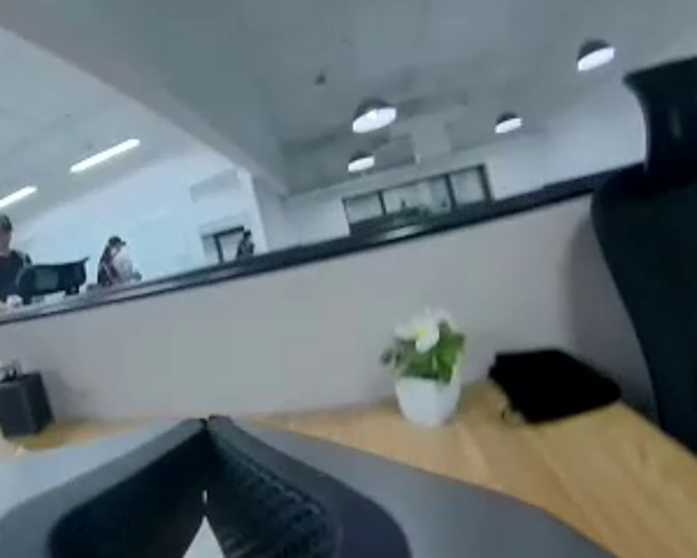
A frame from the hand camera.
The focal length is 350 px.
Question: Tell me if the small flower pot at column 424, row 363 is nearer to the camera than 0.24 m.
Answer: no

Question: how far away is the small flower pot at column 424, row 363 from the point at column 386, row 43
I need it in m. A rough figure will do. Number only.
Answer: 4.9

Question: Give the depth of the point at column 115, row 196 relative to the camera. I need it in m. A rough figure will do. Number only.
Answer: 4.8

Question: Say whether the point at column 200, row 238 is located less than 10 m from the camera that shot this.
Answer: yes

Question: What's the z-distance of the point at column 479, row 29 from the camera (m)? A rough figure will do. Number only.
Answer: 4.4

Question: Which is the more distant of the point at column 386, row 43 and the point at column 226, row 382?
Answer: point at column 386, row 43

